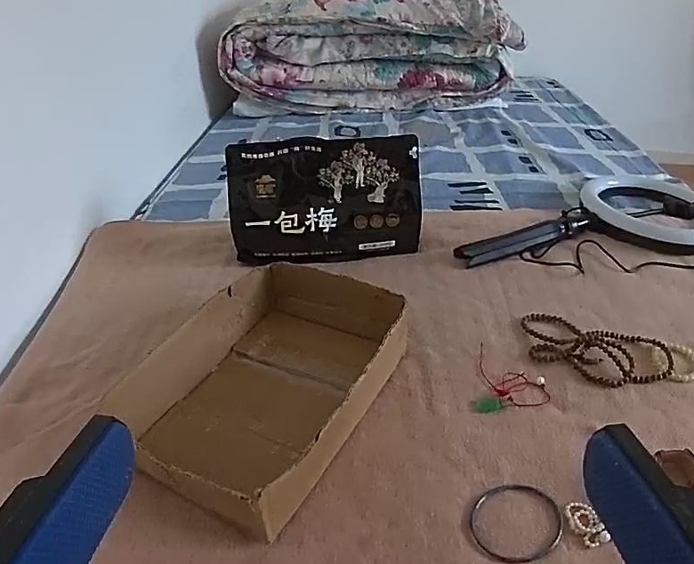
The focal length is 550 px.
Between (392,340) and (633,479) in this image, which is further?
(392,340)

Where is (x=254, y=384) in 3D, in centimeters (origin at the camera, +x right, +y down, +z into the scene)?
(-8.5, 9.5, 49.7)

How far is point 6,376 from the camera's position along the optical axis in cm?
52.0

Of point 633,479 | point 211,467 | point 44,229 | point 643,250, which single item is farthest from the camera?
point 643,250

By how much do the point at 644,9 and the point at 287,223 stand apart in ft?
5.283

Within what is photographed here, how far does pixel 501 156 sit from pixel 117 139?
701 mm

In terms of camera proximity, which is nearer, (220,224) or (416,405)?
(416,405)

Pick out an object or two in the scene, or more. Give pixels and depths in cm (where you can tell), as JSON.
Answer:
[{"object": "watch", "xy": [682, 467], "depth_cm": 37.5}, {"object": "small pearl bracelet", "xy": [586, 525]}, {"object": "green pendant", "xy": [506, 392], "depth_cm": 47.7}, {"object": "dark bangle", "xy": [516, 525]}, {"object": "open cardboard box", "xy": [266, 392], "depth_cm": 48.7}]

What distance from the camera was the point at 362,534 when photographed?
367mm

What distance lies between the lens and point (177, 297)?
0.629m

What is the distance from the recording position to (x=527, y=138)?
1.096 meters

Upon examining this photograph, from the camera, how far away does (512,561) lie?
33.6 cm

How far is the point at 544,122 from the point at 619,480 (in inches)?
50.55

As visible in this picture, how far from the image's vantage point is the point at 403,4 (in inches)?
44.89

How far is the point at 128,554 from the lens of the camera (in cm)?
35.0

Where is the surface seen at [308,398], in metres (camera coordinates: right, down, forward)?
(-0.034, 0.104, 0.480)

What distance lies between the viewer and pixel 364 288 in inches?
20.83

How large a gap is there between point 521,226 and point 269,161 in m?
0.355
